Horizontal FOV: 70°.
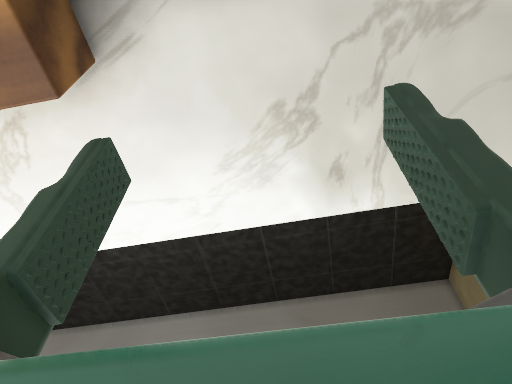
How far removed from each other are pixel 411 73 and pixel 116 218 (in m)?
0.252

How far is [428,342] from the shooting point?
4.3 cm

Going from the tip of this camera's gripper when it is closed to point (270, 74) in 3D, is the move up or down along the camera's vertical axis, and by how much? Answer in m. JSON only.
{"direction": "up", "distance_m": 0.055}

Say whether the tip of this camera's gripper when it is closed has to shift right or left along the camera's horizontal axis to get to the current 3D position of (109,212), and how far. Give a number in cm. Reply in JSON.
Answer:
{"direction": "left", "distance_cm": 5.0}

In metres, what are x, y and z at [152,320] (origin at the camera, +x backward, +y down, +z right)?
(-1.894, 0.663, -0.534)

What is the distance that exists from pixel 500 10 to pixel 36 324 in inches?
10.90

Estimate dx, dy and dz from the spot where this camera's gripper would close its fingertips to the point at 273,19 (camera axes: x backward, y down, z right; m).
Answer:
(-0.074, -0.082, 0.014)

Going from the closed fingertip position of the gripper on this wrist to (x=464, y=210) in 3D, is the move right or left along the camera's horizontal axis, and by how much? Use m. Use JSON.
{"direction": "right", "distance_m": 0.049}

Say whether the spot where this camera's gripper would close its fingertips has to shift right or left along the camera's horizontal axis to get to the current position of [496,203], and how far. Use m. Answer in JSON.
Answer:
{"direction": "right", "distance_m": 0.053}

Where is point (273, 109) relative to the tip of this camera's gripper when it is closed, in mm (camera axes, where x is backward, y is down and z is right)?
(-109, -36, 16)

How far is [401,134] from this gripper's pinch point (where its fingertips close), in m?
0.057

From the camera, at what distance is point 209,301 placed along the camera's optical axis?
184.2 cm

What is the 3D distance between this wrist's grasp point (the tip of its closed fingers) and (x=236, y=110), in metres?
0.115

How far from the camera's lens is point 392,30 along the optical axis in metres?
0.224

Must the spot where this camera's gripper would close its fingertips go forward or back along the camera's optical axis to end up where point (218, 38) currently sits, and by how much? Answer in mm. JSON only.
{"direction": "forward", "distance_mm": 80}

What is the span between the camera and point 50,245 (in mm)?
102

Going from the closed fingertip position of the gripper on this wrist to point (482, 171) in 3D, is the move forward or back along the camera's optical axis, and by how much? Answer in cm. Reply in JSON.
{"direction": "back", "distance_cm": 6.1}

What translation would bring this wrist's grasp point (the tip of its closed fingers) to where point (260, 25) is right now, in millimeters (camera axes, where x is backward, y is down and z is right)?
(-76, -79, 6)

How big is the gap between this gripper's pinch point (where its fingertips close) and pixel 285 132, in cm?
12.5

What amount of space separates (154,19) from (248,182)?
0.432 feet
